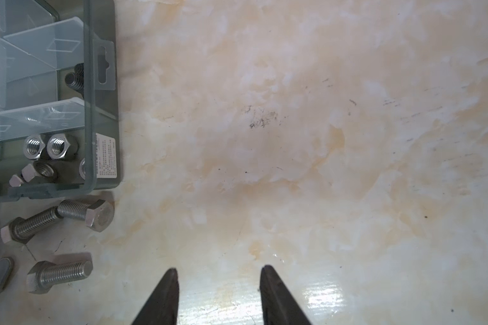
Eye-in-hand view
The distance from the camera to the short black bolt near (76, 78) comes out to 19.5 cm.
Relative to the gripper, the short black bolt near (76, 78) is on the left.
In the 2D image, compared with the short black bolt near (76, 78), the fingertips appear lower.
